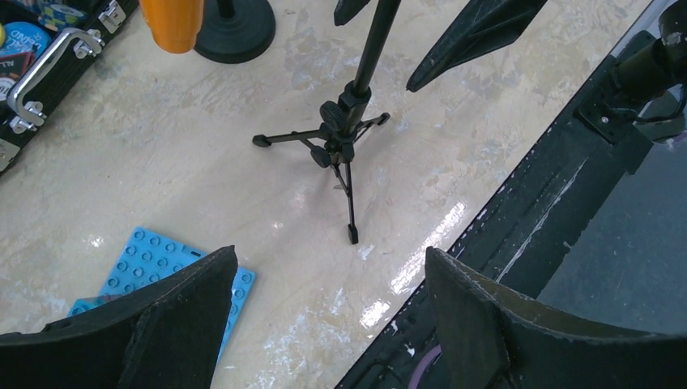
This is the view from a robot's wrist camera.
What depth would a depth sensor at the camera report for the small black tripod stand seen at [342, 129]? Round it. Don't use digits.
twenty-six centimetres
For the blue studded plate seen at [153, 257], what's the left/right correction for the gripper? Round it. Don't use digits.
eighteen centimetres left
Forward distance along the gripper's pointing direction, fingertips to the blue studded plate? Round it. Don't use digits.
ten centimetres
